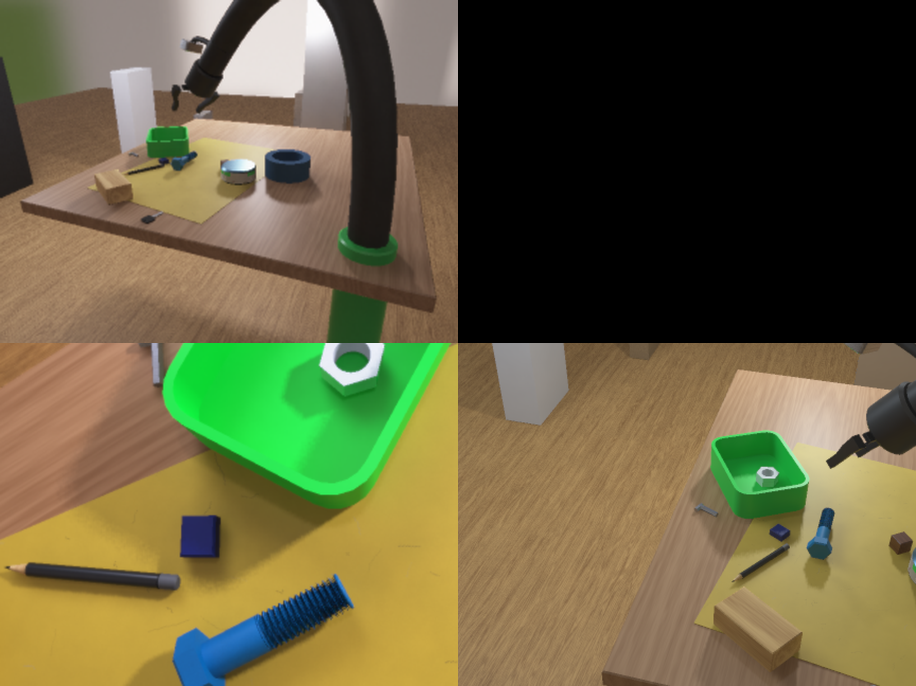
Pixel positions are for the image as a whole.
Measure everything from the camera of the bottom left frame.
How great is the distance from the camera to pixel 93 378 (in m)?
0.334

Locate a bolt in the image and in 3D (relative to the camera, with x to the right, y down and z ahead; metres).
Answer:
(252, 639), at (0.012, 0.062, 0.259)

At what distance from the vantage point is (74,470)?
32.8 cm

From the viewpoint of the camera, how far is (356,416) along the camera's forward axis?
0.923 feet

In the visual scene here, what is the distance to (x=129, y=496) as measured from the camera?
314 millimetres

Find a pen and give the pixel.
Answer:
(98, 575)

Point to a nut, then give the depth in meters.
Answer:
[353, 345], 0.278 meters

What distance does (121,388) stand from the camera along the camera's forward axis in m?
0.327

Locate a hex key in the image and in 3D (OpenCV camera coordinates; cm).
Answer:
(156, 356), at (-4.7, -10.2, 31.6)

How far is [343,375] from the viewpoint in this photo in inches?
10.58

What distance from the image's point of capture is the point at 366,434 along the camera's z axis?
0.914 ft

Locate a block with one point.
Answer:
[200,536]
